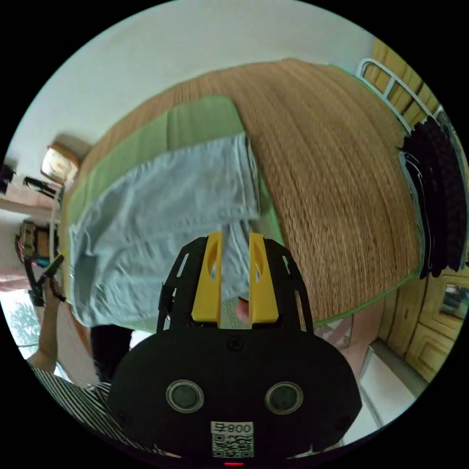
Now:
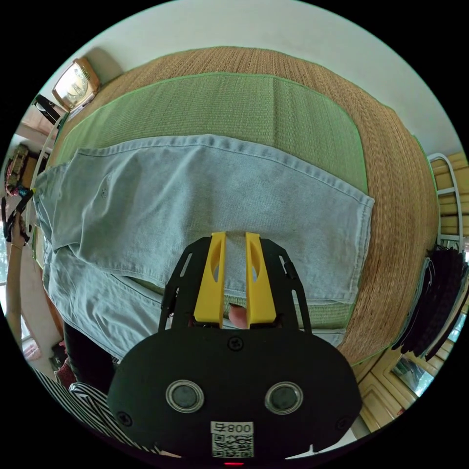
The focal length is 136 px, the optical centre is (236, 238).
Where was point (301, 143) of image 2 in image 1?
[185, 140]
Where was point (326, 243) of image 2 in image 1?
[213, 185]
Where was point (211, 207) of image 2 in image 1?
[146, 201]
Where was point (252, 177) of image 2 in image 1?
[161, 176]
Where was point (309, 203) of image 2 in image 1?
[193, 170]
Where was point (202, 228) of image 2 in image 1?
[144, 213]
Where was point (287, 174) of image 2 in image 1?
[177, 163]
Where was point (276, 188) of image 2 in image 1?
[173, 174]
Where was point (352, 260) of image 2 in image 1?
[247, 185]
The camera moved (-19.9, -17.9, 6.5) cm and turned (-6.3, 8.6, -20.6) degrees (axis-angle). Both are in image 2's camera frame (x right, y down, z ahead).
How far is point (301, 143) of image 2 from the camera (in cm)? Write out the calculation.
In image 1: (185, 140)
Lens distortion: too large to triangulate
Depth ≈ 20.3 cm
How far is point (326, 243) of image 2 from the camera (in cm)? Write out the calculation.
In image 1: (213, 185)
Lens distortion: too large to triangulate
Depth ≈ 20.8 cm
